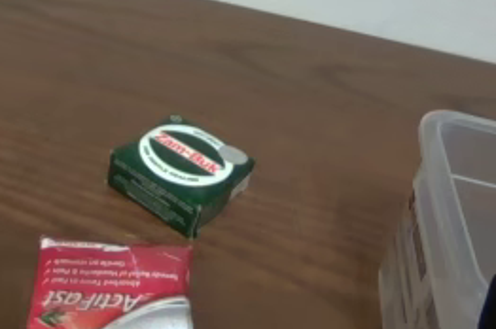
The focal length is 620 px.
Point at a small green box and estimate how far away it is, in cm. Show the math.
Pixel: (177, 171)
Endpoints: (137, 142), (226, 202)
Size in pixels = √((226 − 137)² + (202 − 142)²) = 107 px
Real size ≈ 6.1 cm
Distance from the camera = focal length × real size ÷ size in pixels = 620 × 6.1 ÷ 107 = 35.3 cm
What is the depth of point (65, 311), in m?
0.245
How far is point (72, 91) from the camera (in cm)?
44.4
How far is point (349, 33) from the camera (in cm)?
61.0
